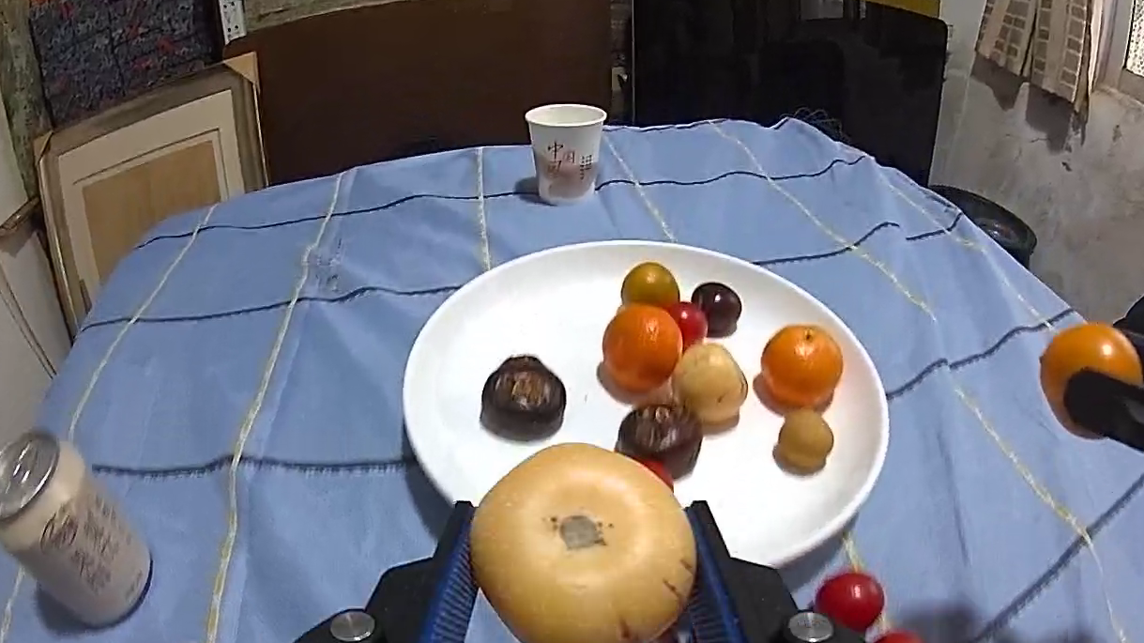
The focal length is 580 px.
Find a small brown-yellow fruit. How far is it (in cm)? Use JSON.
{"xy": [803, 445], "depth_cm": 26.6}
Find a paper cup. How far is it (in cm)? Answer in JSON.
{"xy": [564, 131], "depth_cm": 46.9}
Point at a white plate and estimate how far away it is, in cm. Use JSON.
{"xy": [548, 305], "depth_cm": 37.1}
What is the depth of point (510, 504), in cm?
10.2
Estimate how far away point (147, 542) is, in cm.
24.3
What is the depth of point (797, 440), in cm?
26.8
